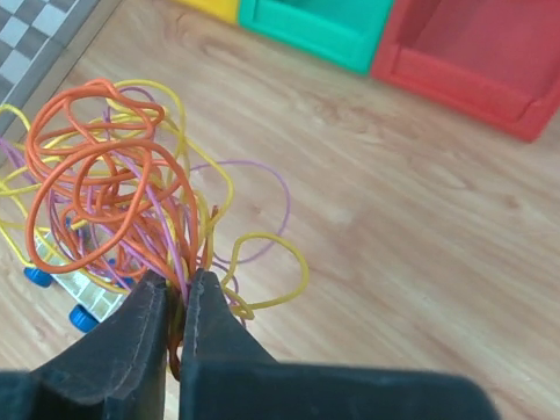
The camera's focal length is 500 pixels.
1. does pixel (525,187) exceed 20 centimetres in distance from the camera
Yes.
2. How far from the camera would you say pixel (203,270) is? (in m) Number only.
0.138
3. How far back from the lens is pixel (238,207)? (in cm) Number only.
41.4
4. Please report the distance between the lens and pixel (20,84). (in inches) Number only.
18.2
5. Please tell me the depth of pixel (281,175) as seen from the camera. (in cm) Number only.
41.5
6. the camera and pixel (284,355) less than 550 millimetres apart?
Yes.
